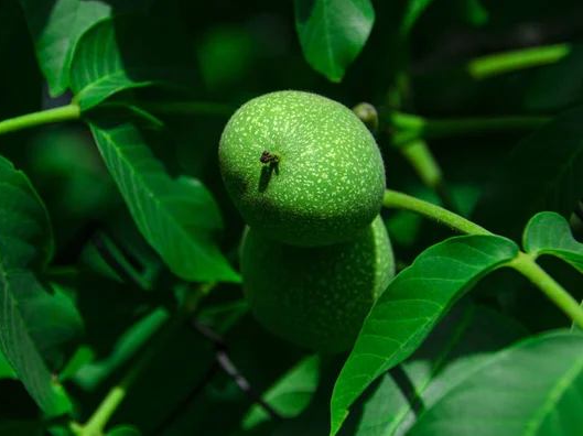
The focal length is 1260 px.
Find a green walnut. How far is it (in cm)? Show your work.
Location: (302, 167)
Edge pixels: (229, 121), (375, 216)
Size in the image = √((375 − 229)² + (216 − 121)²) = 174 px
True size ≈ 4.4 cm
Depth = focal length × true size / size in the image = 1260 × 4.4 / 174 = 31.9 cm
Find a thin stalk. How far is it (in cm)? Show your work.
Location: (432, 213)
Edge pixels: (385, 195), (492, 235)
Size in the image = √((492 − 385)² + (235 − 195)²) = 114 px
True size ≈ 3.0 cm
Depth = focal length × true size / size in the image = 1260 × 3.0 / 114 = 33.2 cm
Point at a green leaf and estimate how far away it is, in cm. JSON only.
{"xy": [10, 265], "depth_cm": 33.5}
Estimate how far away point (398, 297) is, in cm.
29.3
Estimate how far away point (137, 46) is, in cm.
37.4
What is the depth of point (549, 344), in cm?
26.8
